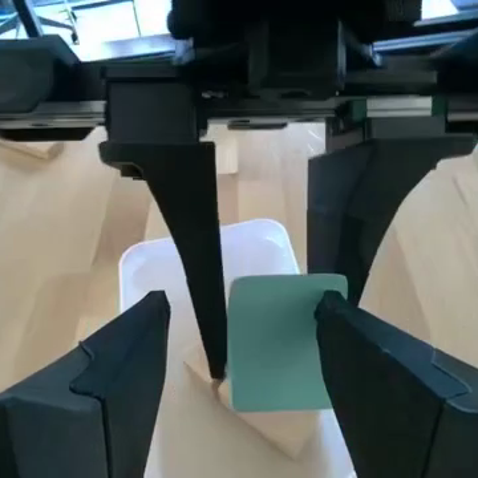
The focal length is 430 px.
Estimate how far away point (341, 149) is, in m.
0.140
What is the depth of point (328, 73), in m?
0.107
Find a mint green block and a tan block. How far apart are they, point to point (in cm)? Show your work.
Mint green block: at (274, 357), depth ≈ 12.2 cm
Tan block: at (286, 429), depth ≈ 27.1 cm
Gap across the image ≈ 9.2 cm
Depth gap = 27.1 − 12.2 = 14.9 cm
Straight-line distance = √(gap across the image² + depth gap²) = √(9.2² + 14.9²) = 17.5 cm
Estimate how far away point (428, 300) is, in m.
0.343
